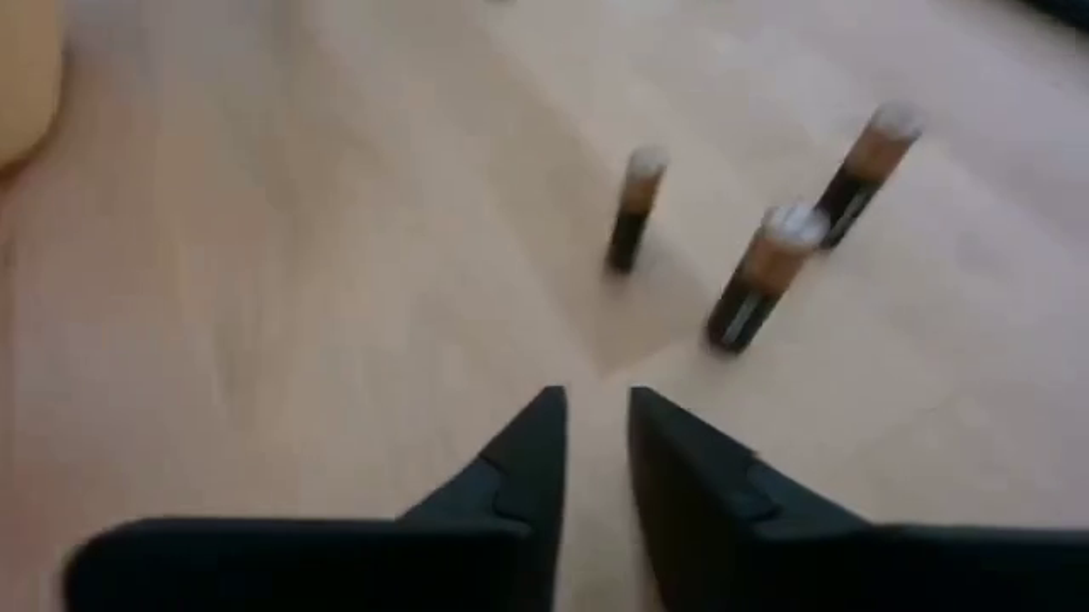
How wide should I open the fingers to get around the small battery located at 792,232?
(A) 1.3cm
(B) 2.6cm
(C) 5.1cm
A
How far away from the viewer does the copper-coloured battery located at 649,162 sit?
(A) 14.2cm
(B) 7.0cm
A
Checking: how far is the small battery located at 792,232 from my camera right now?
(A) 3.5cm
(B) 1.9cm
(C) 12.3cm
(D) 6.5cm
C
